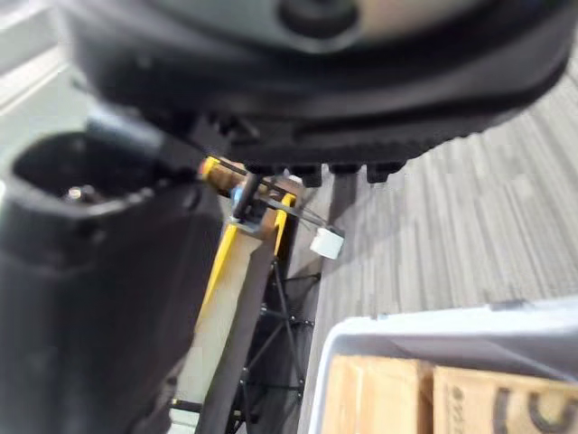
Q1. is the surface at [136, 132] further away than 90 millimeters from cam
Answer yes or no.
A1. no

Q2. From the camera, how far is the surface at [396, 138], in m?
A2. Looks like 0.06 meters.

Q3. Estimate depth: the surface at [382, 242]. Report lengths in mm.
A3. The depth is 1175 millimeters.

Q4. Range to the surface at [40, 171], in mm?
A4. That's 46 millimeters.

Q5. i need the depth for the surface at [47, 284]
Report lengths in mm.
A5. 44 millimeters, roughly.

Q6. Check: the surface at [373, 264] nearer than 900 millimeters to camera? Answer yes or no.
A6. no

